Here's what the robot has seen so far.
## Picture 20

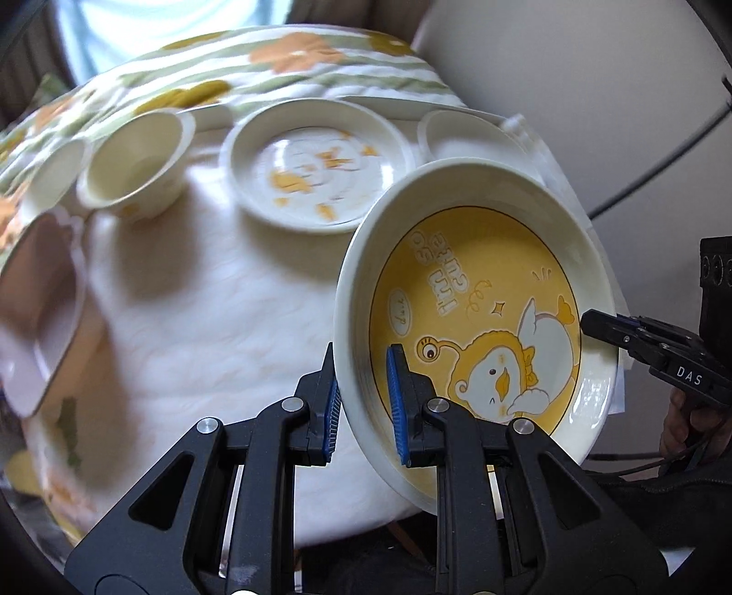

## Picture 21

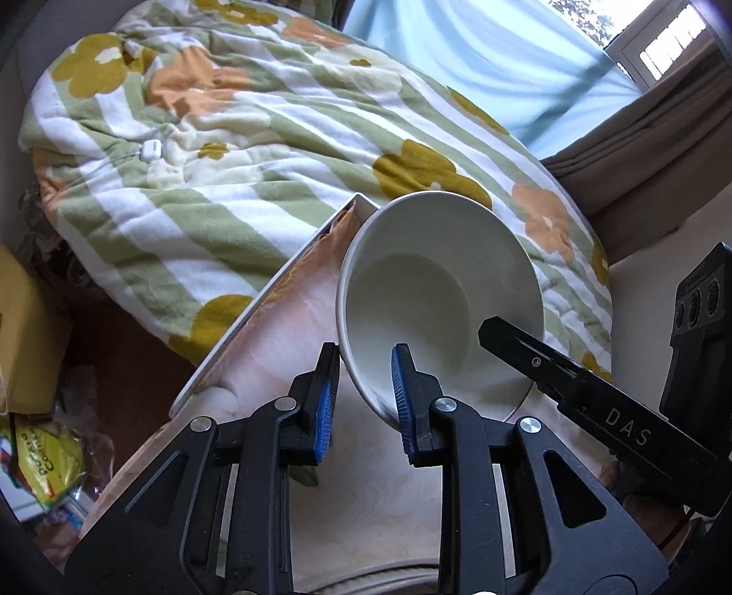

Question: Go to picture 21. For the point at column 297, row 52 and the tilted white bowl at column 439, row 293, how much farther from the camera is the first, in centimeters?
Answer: 37.7 cm

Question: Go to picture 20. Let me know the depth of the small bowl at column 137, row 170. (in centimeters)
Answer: 19.0 cm

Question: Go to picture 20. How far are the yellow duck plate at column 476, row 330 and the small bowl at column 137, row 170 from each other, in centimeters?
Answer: 31.4 cm

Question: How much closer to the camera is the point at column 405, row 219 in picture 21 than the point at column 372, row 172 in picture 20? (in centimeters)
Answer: 13.0 cm

